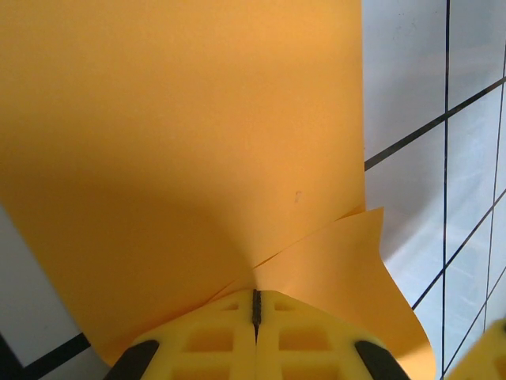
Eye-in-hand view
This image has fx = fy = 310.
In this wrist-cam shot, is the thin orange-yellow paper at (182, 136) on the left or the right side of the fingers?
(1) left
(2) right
(1) left
